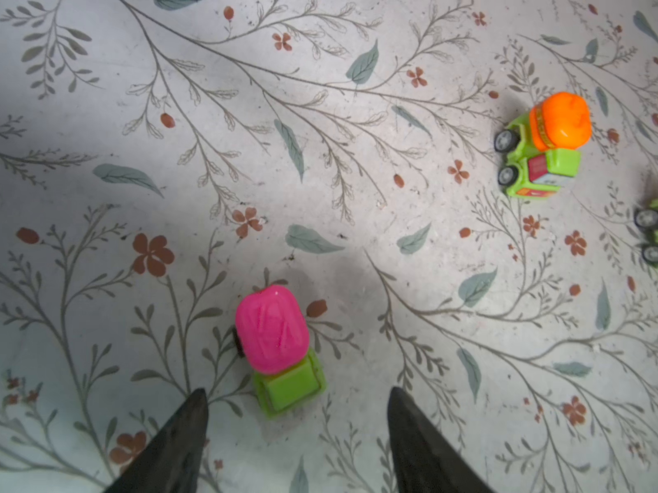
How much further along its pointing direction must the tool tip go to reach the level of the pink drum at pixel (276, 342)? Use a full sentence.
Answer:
The axial distance from the jaws to the pink drum at pixel (276, 342) is 0.015m.
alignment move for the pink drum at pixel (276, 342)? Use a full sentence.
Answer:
In the plane normal to the approach direction, the tool must move to align with the pink drum at pixel (276, 342) by 0.006m left and 0.012m up.
